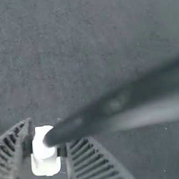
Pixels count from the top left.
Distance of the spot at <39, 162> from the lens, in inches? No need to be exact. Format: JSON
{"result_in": 4}
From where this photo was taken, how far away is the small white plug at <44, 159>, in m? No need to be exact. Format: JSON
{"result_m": 0.11}
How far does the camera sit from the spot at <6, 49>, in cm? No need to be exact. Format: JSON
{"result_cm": 23}
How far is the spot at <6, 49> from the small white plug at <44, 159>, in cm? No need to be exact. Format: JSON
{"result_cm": 15}
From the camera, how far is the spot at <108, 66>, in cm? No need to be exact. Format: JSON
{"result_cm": 25}
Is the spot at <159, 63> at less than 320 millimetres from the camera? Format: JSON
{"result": true}
